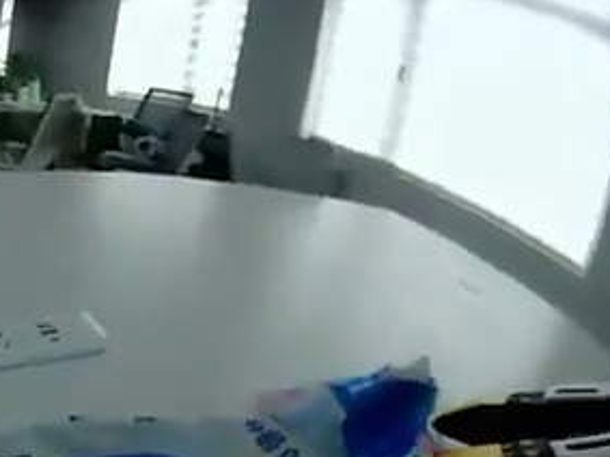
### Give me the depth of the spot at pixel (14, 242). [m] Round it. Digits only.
0.38

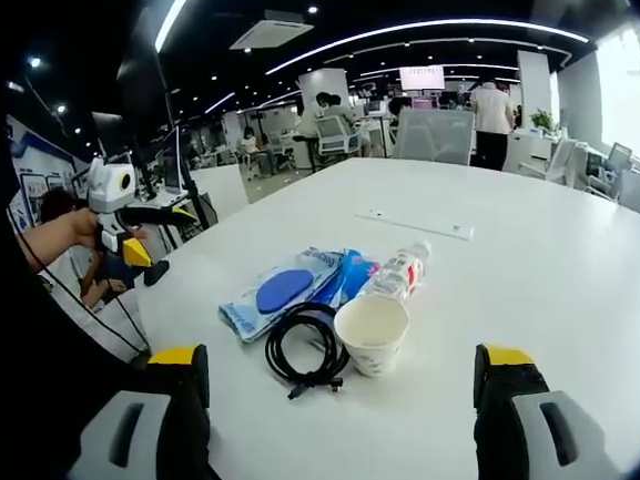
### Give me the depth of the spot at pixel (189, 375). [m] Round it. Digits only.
0.07

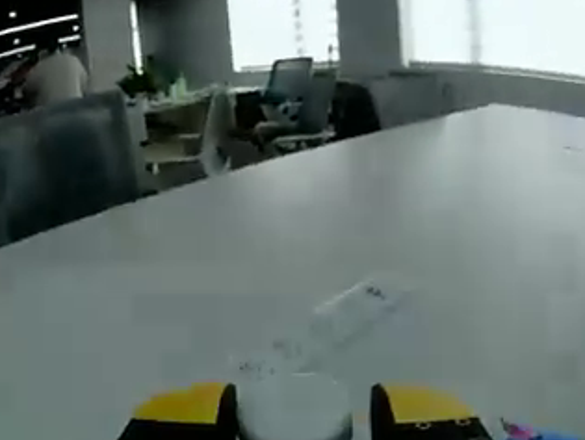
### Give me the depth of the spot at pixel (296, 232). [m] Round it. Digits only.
0.57

